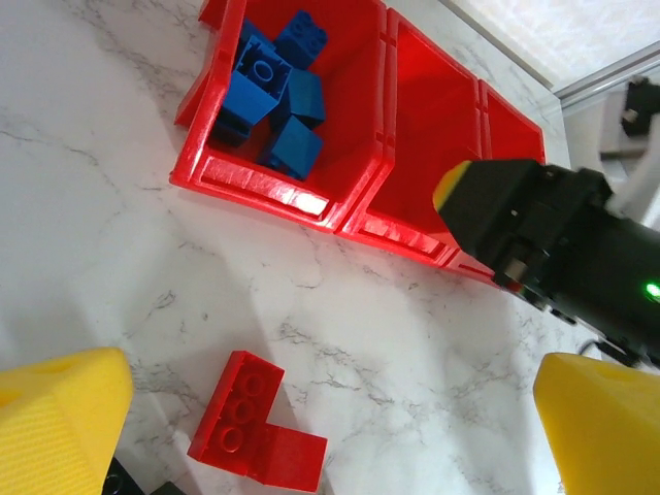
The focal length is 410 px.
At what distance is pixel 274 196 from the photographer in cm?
26.6

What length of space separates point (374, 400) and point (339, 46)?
11.26 inches

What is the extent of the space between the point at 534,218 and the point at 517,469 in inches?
13.87

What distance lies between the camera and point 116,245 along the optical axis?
0.234 meters

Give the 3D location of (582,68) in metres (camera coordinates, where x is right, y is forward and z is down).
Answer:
(0.445, 0.702, -0.311)

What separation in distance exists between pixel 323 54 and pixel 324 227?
0.490ft

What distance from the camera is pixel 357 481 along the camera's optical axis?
300 mm

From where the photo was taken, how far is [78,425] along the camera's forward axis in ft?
0.249

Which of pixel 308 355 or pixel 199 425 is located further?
pixel 308 355

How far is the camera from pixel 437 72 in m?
0.367

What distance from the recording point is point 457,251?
1.172 feet

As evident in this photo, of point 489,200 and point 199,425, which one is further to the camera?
point 199,425

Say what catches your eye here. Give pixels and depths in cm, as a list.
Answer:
- bins (263, 186): 25.9 cm

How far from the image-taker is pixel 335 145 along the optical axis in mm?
305

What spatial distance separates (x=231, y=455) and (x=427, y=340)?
21.2 centimetres

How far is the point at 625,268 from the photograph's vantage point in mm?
177

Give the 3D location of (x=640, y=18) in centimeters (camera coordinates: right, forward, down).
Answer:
(46.5, 59.8, -33.9)

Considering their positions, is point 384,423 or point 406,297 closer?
point 384,423
